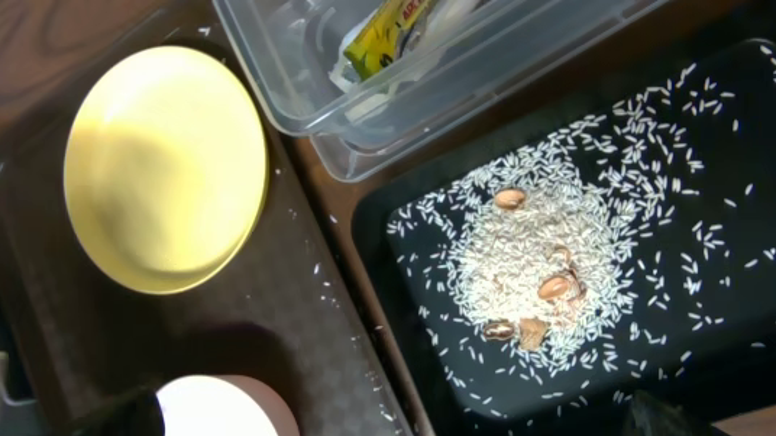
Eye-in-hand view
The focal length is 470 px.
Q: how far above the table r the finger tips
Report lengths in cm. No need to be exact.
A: 22
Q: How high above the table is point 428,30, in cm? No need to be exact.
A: 3
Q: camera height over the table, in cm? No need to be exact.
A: 31
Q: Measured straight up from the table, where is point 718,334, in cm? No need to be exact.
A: 0
